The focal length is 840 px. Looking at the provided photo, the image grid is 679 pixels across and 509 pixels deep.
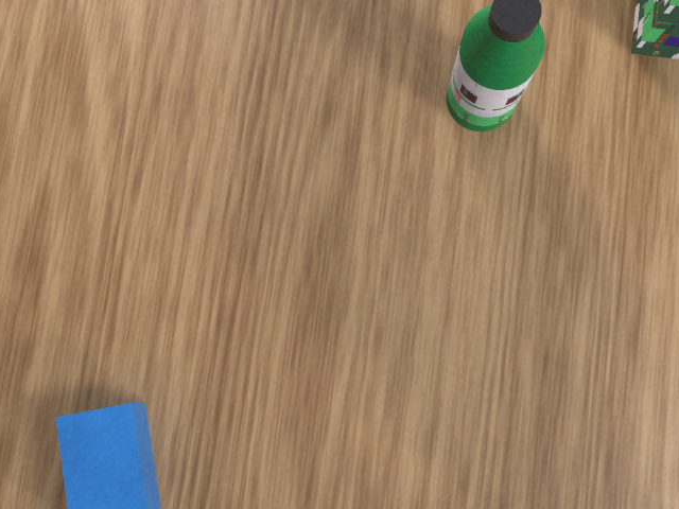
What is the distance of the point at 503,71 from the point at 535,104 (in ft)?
0.419

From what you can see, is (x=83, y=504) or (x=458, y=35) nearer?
(x=83, y=504)

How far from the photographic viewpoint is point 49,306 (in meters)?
0.648

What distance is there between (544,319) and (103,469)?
0.340m

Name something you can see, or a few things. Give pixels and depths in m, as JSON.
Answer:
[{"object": "bottle", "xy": [495, 63], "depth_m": 0.538}]

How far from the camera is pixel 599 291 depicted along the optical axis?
63.7 centimetres

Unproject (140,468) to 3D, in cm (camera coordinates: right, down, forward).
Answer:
(-14.0, 15.1, 59.1)

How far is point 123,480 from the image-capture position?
590 mm

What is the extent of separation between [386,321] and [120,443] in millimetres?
213

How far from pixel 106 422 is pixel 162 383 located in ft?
0.182

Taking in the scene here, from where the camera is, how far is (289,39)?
675mm

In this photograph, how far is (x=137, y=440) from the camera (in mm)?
595

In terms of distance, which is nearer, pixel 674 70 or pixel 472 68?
pixel 472 68

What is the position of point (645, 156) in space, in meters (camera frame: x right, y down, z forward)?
(0.235, -0.076, 0.652)

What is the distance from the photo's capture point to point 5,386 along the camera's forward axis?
64.0cm

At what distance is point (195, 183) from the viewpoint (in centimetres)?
65.9

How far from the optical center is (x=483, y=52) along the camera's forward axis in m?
0.537
